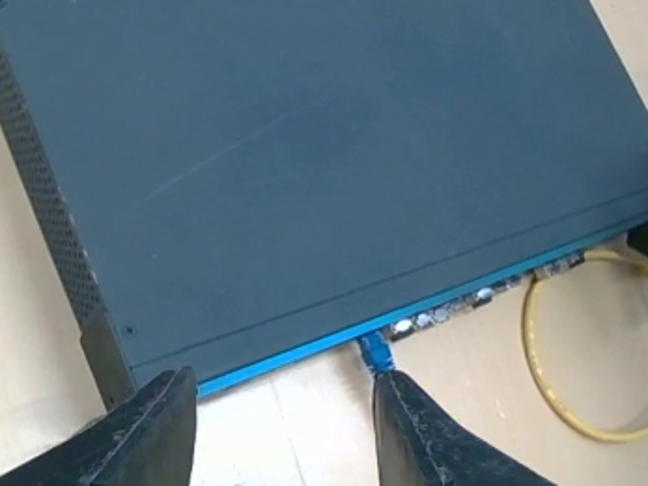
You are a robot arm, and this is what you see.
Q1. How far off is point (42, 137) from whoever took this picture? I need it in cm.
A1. 30.1 cm

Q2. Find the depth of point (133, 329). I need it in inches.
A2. 11.3 in

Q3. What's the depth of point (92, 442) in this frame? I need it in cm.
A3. 10.0 cm

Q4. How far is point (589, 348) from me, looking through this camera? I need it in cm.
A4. 48.0 cm

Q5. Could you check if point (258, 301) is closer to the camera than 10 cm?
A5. no

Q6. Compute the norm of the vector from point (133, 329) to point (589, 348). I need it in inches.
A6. 12.5 in

